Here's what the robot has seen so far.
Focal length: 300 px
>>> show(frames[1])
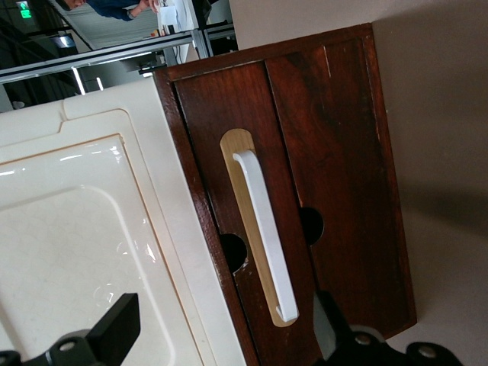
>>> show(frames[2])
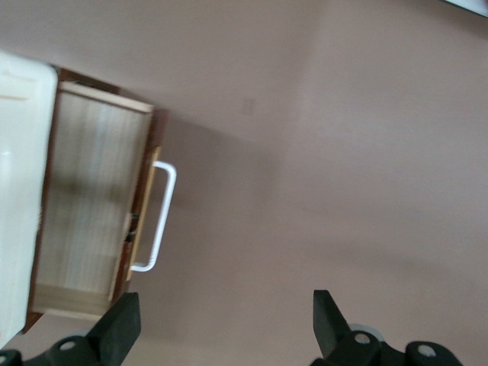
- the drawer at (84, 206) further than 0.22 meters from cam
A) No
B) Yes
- B
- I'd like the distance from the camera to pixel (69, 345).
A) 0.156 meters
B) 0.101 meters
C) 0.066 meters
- B
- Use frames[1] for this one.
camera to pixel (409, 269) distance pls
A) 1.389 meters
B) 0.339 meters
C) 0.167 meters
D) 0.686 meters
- B
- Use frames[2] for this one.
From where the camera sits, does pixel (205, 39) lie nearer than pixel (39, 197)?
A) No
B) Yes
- A
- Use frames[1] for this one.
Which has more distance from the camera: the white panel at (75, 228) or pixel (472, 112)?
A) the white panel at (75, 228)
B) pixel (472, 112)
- A
